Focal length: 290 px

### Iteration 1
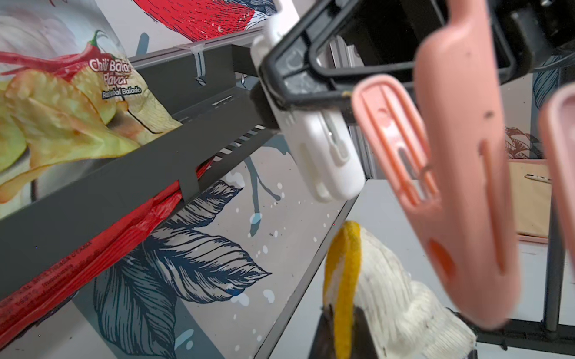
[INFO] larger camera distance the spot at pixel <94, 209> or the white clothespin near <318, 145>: the spot at pixel <94, 209>

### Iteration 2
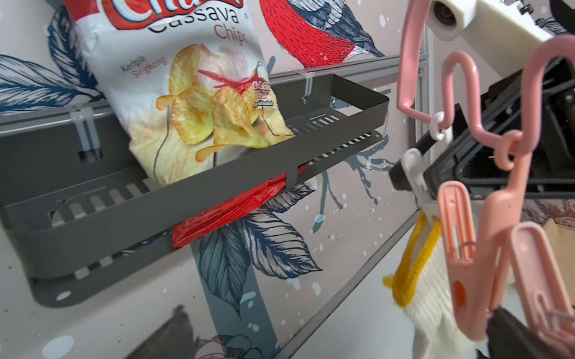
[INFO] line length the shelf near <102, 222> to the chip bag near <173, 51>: 5.5 inches
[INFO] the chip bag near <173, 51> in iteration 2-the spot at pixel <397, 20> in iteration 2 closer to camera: the chip bag near <173, 51> in iteration 2
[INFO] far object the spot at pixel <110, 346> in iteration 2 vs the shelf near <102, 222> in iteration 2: the spot at pixel <110, 346> in iteration 2
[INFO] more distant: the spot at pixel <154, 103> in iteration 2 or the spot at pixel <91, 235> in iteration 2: the spot at pixel <154, 103> in iteration 2
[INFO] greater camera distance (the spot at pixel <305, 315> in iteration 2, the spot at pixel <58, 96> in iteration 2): the spot at pixel <305, 315> in iteration 2
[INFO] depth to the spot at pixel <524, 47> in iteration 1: 3.2 inches
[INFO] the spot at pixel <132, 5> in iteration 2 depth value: 10.4 inches
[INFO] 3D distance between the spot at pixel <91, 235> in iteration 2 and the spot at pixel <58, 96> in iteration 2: 7.9 inches
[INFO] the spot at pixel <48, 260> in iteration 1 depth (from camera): 6.8 inches
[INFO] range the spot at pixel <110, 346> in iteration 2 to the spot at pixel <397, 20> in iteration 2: 30.5 inches
